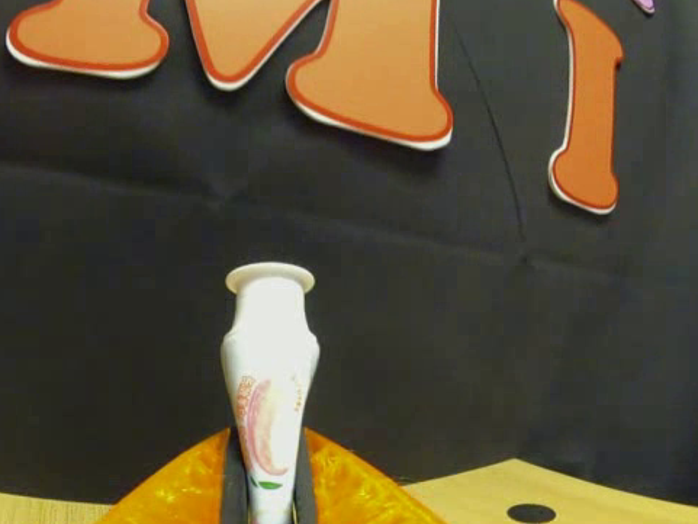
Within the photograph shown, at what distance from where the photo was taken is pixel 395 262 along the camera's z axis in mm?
433

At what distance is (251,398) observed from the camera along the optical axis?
120 mm

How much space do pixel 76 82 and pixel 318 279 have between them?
0.270 m

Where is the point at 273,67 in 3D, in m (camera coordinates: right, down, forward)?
(-0.057, -0.181, 0.346)

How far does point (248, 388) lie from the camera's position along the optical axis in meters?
0.121

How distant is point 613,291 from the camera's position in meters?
0.658

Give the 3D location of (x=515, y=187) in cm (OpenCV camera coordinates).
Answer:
(19.3, -9.3, 50.2)

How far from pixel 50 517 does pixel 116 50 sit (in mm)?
457

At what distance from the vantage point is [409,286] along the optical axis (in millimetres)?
446

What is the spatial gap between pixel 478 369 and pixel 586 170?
13.31 inches

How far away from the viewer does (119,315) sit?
0.319 m

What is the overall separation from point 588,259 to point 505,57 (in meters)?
0.330

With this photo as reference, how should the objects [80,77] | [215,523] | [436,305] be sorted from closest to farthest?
[215,523]
[80,77]
[436,305]

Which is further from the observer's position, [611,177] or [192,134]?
[611,177]

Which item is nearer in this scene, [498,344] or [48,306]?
[48,306]

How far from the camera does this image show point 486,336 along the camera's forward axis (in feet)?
1.682

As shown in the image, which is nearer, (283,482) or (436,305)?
(283,482)

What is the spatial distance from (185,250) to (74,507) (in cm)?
30.4

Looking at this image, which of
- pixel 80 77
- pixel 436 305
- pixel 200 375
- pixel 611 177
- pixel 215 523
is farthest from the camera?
pixel 611 177

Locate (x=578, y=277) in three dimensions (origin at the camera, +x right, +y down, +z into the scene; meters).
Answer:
(0.323, 0.027, 0.594)

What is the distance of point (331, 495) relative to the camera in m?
0.102

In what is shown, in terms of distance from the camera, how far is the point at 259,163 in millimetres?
357

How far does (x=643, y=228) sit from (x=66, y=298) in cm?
83.3
